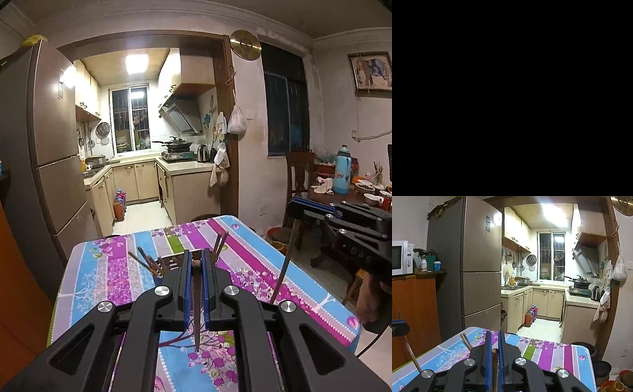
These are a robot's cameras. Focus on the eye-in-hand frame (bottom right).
1. I'd like to know which is nearer the camera: point <433, 331> or point <417, 290>.
The nearer to the camera, of point <433, 331> and point <417, 290>, is point <417, 290>.
2. I'd like to know which is nearer the camera: point <539, 202> or point <443, 256>.
The nearer to the camera, of point <539, 202> and point <443, 256>, is point <443, 256>.
3. I'd like to know which is nearer the camera: point <432, 224> or point <549, 266>.
The nearer to the camera, of point <432, 224> and point <549, 266>, is point <432, 224>.
4. Where along the depth axis is point <549, 269>, counting from the camera?
The distance from the camera to point <549, 269> is 3594 millimetres.
5. Using depth, how far is point <549, 269> from point <443, 256>?
The vector from point <549, 269> to point <443, 256> has a length of 3017 millimetres.
